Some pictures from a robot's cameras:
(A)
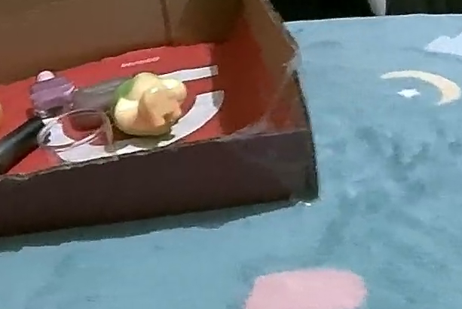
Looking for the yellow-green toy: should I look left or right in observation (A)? left
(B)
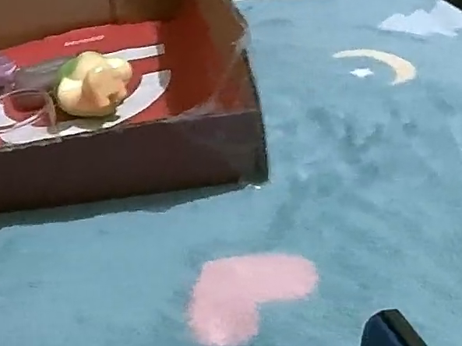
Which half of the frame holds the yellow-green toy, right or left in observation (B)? left
